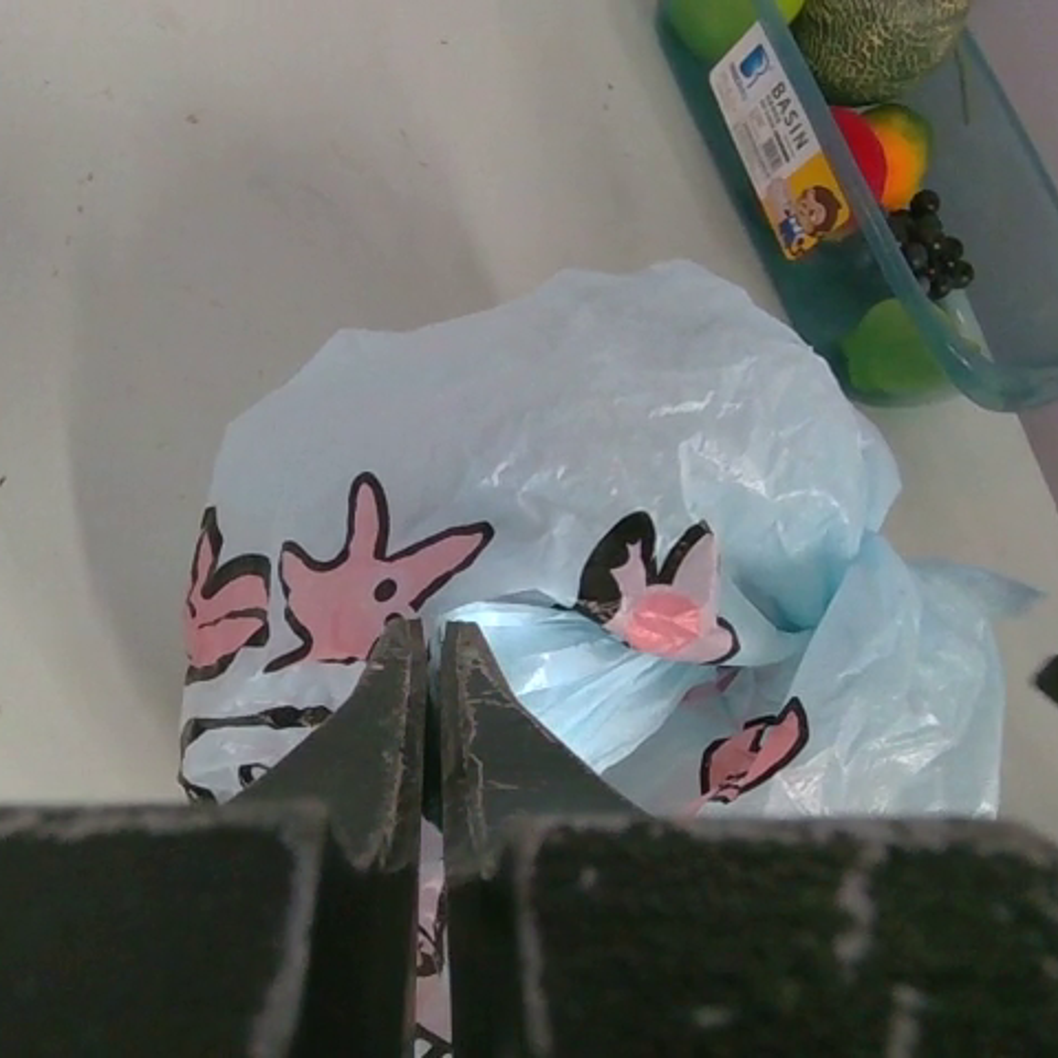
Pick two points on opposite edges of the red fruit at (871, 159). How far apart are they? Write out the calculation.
Physical span ≈ 5.0 cm
Edges: (846, 108), (885, 187)
Apparent span = √((885 − 846)² + (187 − 108)²) = 88 px
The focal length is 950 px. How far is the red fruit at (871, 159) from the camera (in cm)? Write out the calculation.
Distance = focal length × physical span / apparent span = 950 × 5.0 / 88 = 54.0 cm
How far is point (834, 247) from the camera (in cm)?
51.3
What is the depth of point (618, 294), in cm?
22.6
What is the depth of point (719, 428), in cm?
19.7
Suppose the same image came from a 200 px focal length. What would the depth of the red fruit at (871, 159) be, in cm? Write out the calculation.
Distance = focal length × physical span / apparent span = 200 × 5.0 / 88 = 11.4 cm
